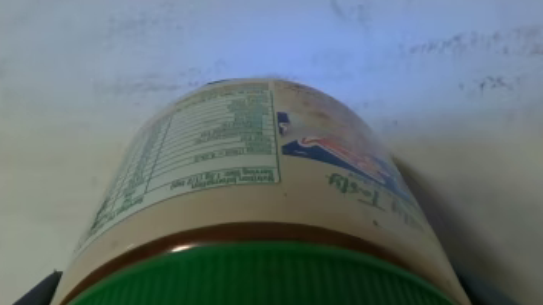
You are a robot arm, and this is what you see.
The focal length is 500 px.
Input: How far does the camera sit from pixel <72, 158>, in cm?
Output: about 20.1 cm
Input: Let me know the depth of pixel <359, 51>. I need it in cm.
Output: about 15.5 cm
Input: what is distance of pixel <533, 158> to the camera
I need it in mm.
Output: about 170 mm
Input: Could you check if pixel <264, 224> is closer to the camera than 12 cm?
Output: yes
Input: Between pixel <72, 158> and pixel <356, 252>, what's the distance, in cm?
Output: about 16.4 cm
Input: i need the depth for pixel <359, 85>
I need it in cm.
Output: about 16.2 cm
